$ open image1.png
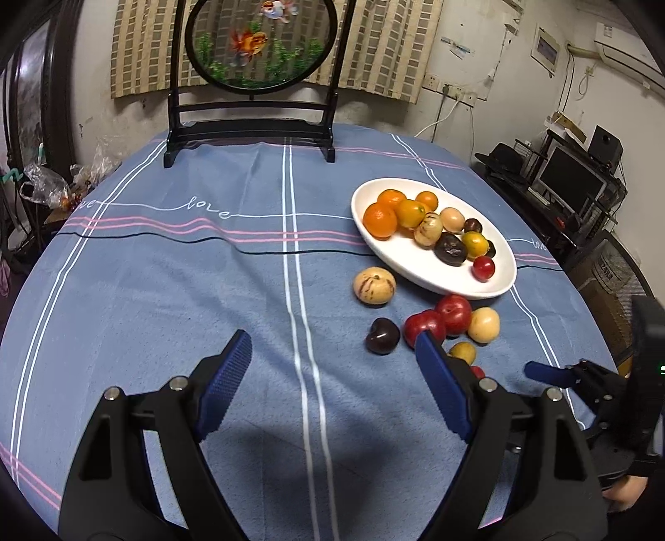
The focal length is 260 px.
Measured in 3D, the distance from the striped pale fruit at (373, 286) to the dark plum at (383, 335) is 5 cm.
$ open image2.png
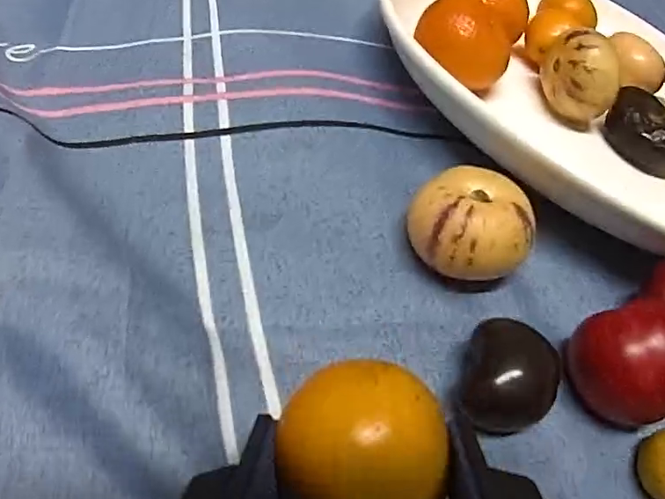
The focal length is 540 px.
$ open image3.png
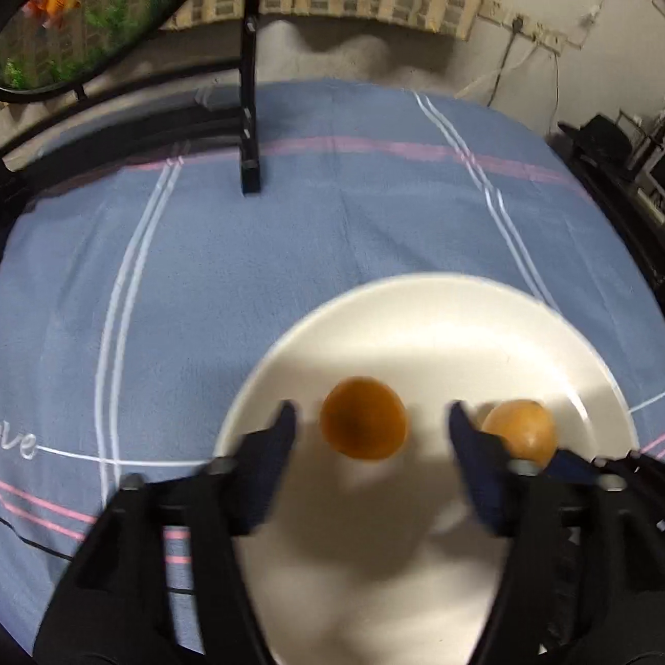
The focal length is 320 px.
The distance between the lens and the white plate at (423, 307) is 17 cm.
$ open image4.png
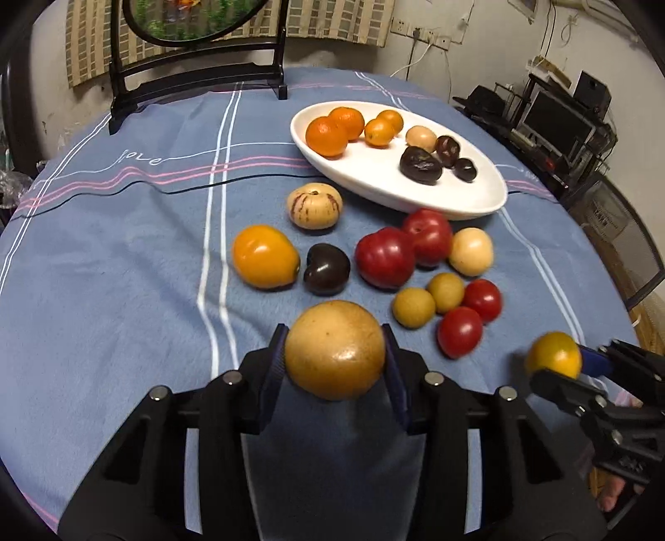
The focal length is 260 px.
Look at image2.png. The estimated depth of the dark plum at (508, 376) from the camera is 13 cm.
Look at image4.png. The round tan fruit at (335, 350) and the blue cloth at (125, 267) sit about 16 cm from each other.
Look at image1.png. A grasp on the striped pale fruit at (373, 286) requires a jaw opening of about 4 cm.
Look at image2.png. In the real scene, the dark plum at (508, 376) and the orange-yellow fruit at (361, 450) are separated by 5 cm, point to point.
